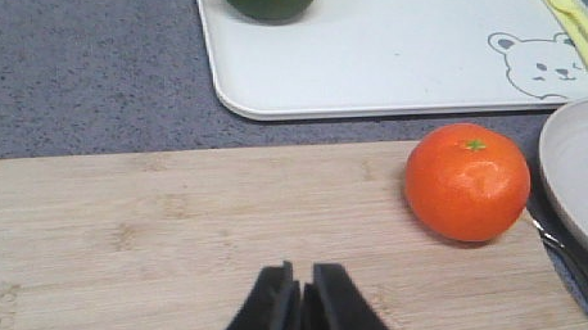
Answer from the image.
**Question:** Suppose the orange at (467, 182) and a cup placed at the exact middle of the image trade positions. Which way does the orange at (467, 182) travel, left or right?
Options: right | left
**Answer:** left

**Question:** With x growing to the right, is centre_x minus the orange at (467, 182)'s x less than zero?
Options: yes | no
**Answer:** yes

